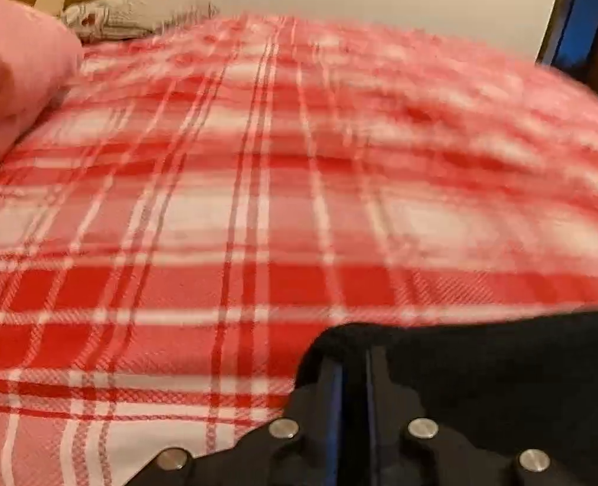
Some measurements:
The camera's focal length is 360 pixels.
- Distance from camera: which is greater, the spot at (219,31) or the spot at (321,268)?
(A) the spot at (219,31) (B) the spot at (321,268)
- (A) the spot at (219,31)
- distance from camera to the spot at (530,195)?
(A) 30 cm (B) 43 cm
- (A) 30 cm
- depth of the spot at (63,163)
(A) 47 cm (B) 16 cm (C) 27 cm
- (C) 27 cm
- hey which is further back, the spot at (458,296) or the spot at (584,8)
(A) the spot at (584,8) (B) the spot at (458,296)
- (A) the spot at (584,8)
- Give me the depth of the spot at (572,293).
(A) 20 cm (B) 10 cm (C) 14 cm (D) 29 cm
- (A) 20 cm
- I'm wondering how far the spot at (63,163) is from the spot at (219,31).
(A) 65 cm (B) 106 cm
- (A) 65 cm
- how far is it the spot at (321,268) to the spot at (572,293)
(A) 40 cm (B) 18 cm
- (B) 18 cm
